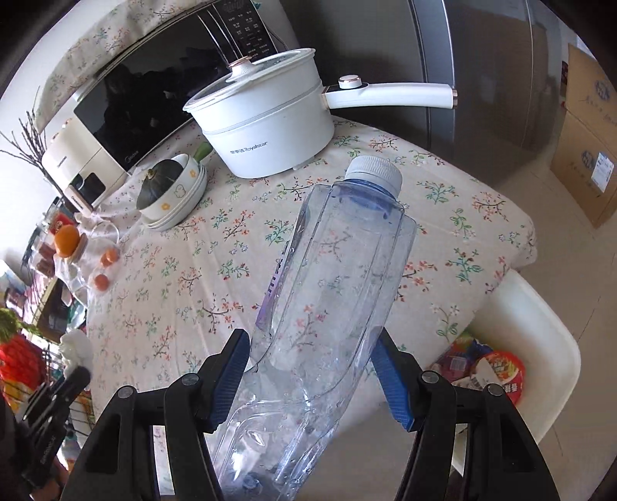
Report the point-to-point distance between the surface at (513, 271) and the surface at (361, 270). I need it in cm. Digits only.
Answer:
27.9
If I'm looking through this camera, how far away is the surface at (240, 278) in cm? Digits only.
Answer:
29.5
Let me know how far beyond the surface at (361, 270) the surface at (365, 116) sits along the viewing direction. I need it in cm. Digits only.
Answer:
46.7
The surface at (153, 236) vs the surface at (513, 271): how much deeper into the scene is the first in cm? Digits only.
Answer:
19.8
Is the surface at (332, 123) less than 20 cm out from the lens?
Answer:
No
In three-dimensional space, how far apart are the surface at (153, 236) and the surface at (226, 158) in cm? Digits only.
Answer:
23.7
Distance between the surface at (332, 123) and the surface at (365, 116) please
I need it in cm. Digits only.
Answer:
28.8
